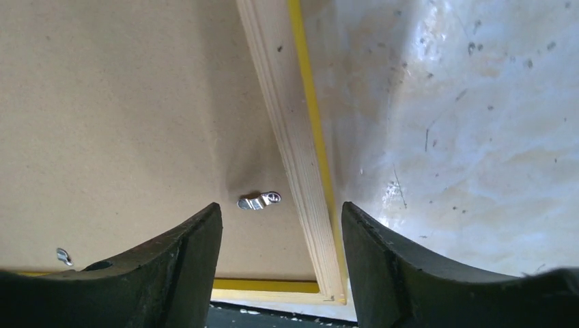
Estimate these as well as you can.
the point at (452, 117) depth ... 120 mm
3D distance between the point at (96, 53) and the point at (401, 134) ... 136 mm
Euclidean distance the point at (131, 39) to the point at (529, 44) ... 148 mm
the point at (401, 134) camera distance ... 129 mm
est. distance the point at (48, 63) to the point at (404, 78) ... 157 mm
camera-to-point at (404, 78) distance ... 113 mm
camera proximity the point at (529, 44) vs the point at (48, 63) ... The point at (529, 44)
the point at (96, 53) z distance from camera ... 126 mm
